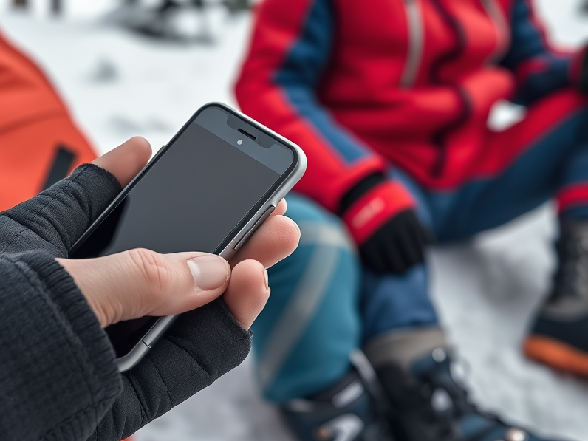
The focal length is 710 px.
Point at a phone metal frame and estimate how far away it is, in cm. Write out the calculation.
Position in the image: (236, 236)
Edges: (116, 360), (275, 134)
Size in the image = √((275 − 116)² + (360 − 134)²) = 276 px
Physical size ≈ 13.9 cm
Depth = focal length × physical size / size in the image = 710 × 13.9 / 276 = 35.8 cm
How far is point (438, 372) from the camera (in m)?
0.544
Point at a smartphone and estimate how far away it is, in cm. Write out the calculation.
Position in the image: (193, 202)
Edges: (105, 329), (264, 128)
Size in the image = √((264 − 105)² + (329 − 128)²) = 256 px
Physical size ≈ 13.3 cm
Depth = focal length × physical size / size in the image = 710 × 13.3 / 256 = 36.9 cm
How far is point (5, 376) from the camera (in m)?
0.294
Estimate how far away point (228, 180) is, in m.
0.372
